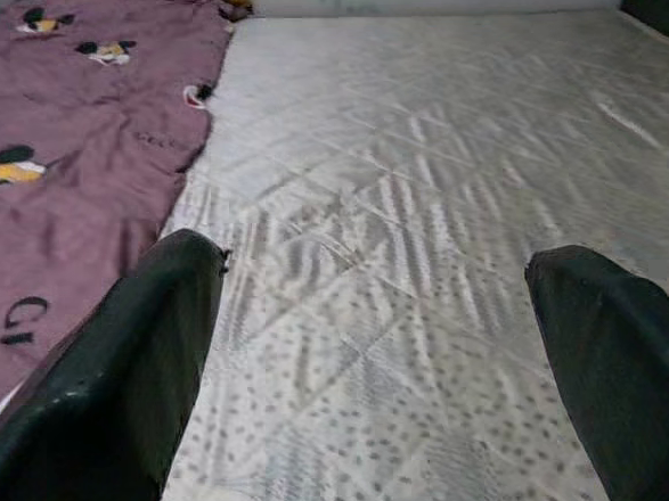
[request] Checking: how far is point <491, 425> from my camera right now?
a: 154.7 cm b: 43.0 cm c: 81.6 cm d: 22.7 cm
[reply] b
[request] Depth to point <238, 247>, please.
a: 183.6 cm b: 105.9 cm c: 61.1 cm
[reply] c
[request] Point <373, 87> closer than 60 cm to the lens?
a: No b: Yes
[reply] a
[request] Which one is more distant from the lens: point <324, 298> or point <303, 74>?
a: point <324, 298> b: point <303, 74>
[reply] b
[request] Distance of point <173, 274> from the lens?
a: 14.9 cm b: 7.6 cm c: 29.3 cm d: 57.7 cm
[reply] b
[request] Find the depth of point <459, 443>.
a: 41.8 cm b: 70.3 cm
[reply] a
